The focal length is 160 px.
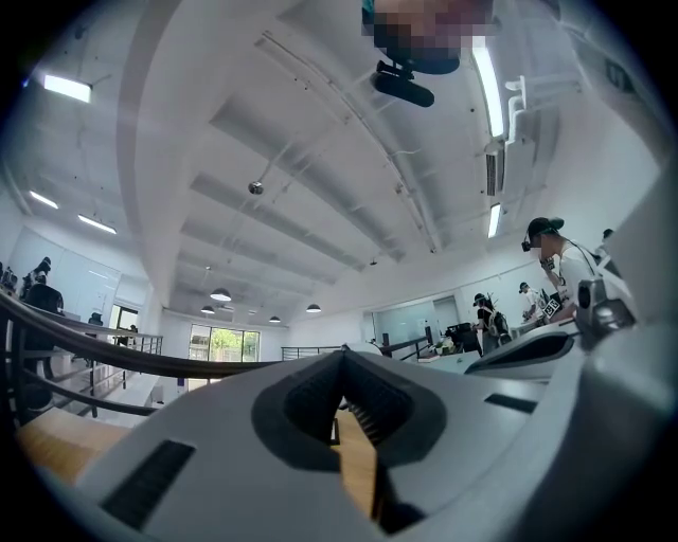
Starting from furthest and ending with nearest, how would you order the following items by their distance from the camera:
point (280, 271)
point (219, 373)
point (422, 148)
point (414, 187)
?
point (280, 271) → point (414, 187) → point (422, 148) → point (219, 373)

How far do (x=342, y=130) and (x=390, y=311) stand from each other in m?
5.332

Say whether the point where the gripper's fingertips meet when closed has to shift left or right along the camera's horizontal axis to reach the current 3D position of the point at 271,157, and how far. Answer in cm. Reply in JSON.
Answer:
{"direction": "left", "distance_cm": 98.5}

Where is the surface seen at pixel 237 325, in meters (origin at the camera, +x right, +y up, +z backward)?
(-3.993, -2.124, -5.541)

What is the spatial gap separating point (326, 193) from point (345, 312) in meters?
4.281

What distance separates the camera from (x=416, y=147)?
71.77 inches

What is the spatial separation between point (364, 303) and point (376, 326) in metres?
1.002

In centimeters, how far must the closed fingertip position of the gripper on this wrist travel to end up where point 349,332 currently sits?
584.9

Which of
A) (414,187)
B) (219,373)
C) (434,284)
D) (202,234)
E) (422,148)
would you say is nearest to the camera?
(219,373)

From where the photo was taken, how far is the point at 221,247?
3.729 m

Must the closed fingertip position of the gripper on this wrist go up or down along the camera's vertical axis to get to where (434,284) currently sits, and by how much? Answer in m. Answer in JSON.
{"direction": "down", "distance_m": 0.308}

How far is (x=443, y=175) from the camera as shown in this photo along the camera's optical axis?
219.9 centimetres

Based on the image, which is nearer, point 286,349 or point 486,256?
point 486,256

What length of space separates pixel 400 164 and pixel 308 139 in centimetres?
137.3

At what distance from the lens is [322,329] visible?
619.3 centimetres

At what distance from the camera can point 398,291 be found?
4.860 metres

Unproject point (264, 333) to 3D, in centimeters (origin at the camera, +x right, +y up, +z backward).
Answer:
(-312.2, -260.4, -609.9)

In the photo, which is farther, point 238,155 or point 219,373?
point 238,155

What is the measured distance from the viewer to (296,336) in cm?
670.8

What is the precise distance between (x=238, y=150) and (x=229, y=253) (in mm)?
3078

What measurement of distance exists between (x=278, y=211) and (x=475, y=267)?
202.97 inches

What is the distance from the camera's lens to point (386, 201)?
297.0 cm

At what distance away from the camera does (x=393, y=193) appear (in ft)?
9.045

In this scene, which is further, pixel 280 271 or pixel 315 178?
pixel 280 271

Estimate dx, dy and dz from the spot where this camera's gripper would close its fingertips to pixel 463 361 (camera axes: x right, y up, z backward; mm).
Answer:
(1247, -854, -1141)

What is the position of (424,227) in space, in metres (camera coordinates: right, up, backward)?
(1.922, 1.015, -3.300)

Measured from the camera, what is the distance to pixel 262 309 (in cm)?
625.5
